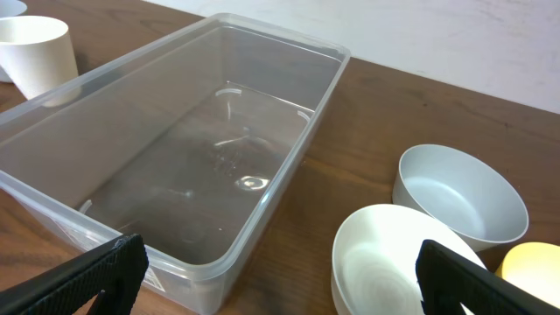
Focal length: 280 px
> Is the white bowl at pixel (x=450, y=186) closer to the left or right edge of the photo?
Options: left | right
right
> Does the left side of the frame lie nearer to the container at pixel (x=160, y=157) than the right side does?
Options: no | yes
yes
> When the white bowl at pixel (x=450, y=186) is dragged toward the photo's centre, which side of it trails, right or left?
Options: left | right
right
